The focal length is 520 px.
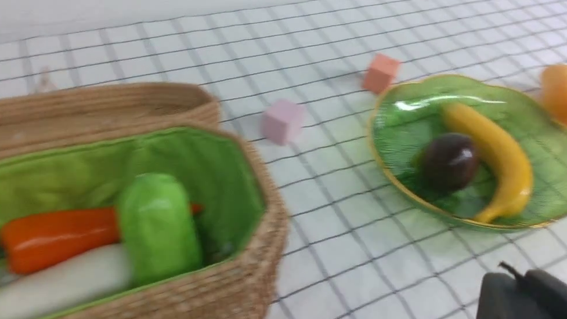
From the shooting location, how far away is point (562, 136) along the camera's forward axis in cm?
59.2

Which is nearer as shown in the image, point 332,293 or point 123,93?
point 332,293

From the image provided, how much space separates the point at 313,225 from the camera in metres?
0.525

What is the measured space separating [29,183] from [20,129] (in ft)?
0.593

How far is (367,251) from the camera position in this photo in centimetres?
50.5

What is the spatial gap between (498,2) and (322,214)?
66.1cm

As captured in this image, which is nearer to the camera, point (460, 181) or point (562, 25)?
point (460, 181)

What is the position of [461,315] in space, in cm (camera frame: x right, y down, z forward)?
(15.9, 14.1, 46.0)

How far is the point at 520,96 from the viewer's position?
2.082ft

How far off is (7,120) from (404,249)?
0.418 m

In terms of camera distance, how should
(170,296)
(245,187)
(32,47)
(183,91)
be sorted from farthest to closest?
(32,47)
(183,91)
(245,187)
(170,296)

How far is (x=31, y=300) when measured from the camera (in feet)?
1.197

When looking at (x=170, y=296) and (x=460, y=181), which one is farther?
(x=460, y=181)

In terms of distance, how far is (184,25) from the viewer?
79.5cm

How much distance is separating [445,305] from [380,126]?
0.784ft

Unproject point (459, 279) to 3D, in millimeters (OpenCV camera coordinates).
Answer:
(168, 115, 489)

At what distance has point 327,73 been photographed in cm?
73.4

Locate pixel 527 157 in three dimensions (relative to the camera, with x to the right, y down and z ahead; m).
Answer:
(0.287, -0.003, 0.605)

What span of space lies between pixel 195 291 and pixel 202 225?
144mm

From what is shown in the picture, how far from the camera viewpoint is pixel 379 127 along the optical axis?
0.626m

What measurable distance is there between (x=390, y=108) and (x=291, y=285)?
273 millimetres

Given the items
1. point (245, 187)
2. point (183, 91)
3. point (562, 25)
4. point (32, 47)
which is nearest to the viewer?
point (245, 187)

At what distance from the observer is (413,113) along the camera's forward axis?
2.150 ft
